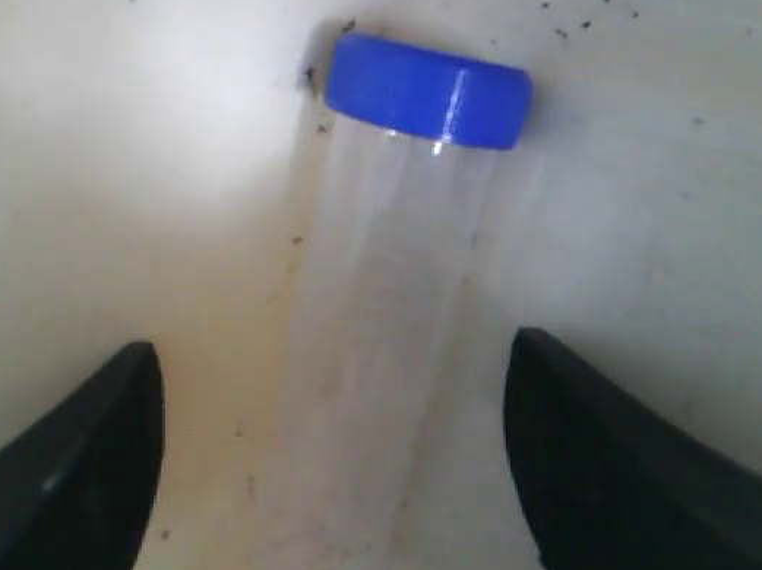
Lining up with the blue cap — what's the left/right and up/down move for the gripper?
To point right at the blue cap, I need to shift 11 mm to the right and 50 mm up.
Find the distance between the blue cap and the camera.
From the lens, the blue cap is about 111 mm away.
